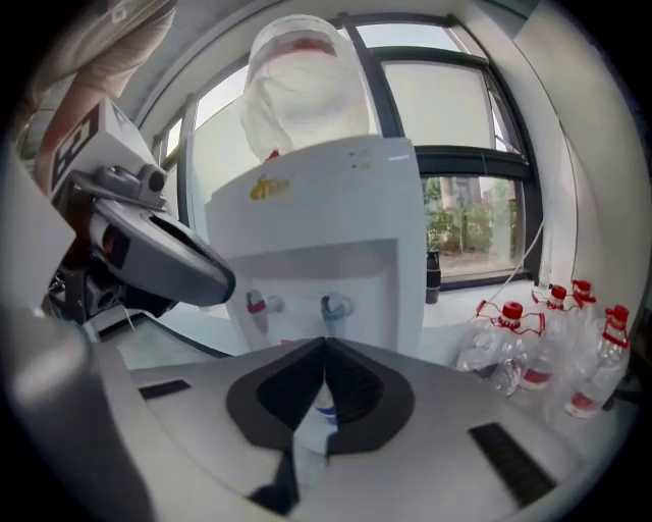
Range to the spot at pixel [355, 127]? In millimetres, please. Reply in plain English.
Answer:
198 millimetres, roughly.
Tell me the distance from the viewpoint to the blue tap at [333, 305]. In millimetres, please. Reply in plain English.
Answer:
174 millimetres from the camera.
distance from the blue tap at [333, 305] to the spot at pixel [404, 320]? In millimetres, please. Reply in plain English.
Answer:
Estimated: 82 millimetres.
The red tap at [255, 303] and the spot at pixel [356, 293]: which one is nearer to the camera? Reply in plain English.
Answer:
It's the spot at pixel [356, 293].
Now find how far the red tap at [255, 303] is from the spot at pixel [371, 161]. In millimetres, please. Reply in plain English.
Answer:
I'd say 213 millimetres.
